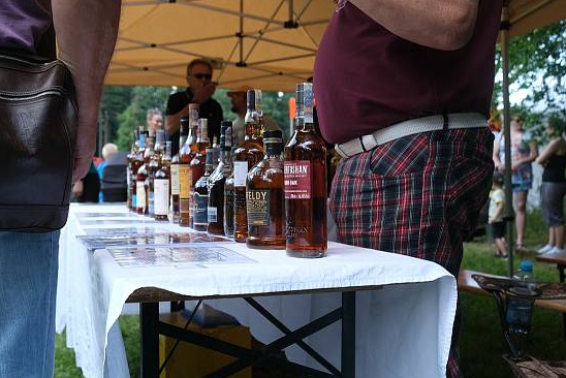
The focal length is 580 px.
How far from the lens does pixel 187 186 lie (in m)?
2.13

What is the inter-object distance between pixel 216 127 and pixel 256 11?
7.96 ft

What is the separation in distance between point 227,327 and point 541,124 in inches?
393

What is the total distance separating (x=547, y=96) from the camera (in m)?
10.9

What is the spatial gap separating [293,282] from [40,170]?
49 cm

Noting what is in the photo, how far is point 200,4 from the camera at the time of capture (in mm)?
5343

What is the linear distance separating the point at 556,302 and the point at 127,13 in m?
4.62

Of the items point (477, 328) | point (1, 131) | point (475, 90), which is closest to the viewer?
point (1, 131)

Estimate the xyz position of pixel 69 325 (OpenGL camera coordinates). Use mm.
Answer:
(-925, -594, -2461)

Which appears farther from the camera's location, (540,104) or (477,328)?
(540,104)

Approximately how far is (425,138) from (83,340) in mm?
1247

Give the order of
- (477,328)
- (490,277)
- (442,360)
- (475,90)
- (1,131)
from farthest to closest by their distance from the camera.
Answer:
(477,328), (490,277), (475,90), (442,360), (1,131)

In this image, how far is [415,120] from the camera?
1421 millimetres

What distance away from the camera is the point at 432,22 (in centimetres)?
126

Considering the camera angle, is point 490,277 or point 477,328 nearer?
point 490,277

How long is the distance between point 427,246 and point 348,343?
30 centimetres

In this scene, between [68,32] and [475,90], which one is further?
[475,90]

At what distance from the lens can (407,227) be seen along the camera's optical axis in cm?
140

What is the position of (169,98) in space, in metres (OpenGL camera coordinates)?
(-0.95, 0.76, -4.85)

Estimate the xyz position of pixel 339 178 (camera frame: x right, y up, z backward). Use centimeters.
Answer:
(15, 3, -160)

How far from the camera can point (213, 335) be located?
2235 millimetres

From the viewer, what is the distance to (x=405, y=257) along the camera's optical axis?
4.18ft

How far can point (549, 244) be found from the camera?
7.92 m
